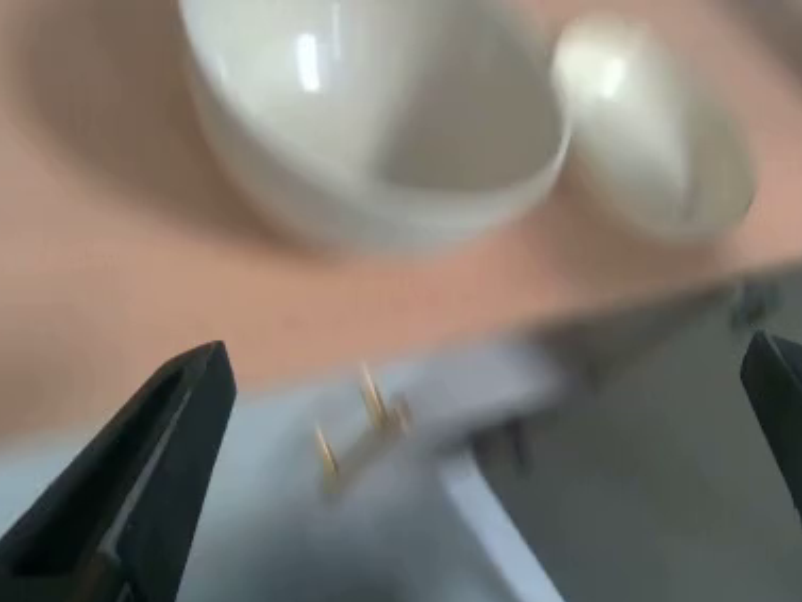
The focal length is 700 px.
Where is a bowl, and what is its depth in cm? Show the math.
Position in the image: (662, 162)
Opposite edges: (560, 43), (726, 228)
Span in pixels = sqrt((726 - 560)^2 + (228 - 43)^2) = 249 px
Real span: about 13.6 cm
Depth = focal length * real span / span in pixels = 700 * 13.6 / 249 = 38.2 cm
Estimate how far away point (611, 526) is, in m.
0.73
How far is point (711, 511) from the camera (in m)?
0.61
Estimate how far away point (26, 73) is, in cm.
25.8
